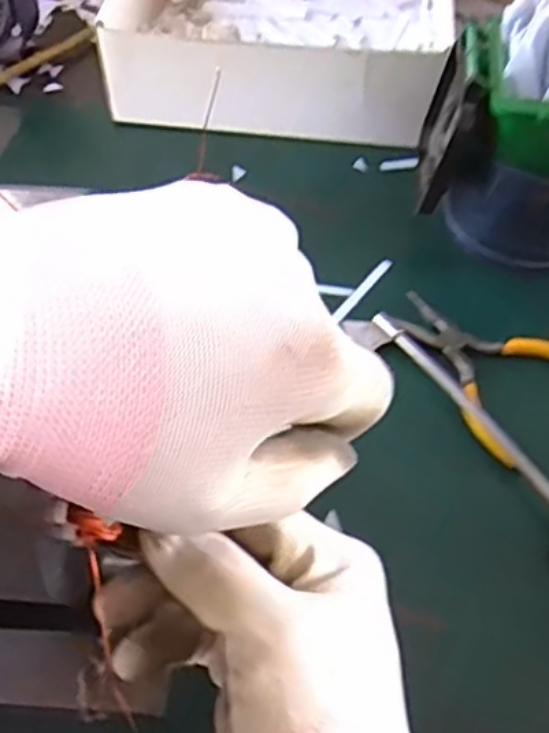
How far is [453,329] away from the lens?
1.528 ft

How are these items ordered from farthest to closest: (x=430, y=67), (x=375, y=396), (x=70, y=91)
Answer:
(x=70, y=91)
(x=430, y=67)
(x=375, y=396)

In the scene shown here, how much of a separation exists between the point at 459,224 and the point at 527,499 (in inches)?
7.20

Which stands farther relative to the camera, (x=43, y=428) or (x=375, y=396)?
(x=375, y=396)

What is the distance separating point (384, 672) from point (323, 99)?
394 mm

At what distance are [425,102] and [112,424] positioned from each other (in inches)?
15.50

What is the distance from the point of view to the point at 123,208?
225 mm

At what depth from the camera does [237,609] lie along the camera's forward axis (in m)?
0.25

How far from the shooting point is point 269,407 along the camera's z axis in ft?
0.66

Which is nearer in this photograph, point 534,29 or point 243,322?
point 243,322

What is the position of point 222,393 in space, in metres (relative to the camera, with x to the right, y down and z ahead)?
(-0.013, 0.007, 0.195)

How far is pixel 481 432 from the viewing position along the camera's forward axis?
1.420 ft

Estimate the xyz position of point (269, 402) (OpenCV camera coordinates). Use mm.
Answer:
(-1, 9, 199)

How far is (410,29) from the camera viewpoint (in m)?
0.60

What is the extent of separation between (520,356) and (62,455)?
330 mm

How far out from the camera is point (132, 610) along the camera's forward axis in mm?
287

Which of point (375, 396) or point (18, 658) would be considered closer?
point (375, 396)

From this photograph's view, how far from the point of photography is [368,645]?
0.27 meters

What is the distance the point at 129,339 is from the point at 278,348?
36 millimetres

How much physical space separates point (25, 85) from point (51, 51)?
0.04 metres

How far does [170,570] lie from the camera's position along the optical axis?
26.8 cm

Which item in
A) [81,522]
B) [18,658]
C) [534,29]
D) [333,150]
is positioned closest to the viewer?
[81,522]

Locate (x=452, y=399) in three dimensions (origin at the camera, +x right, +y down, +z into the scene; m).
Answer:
(0.098, 0.018, 0.442)
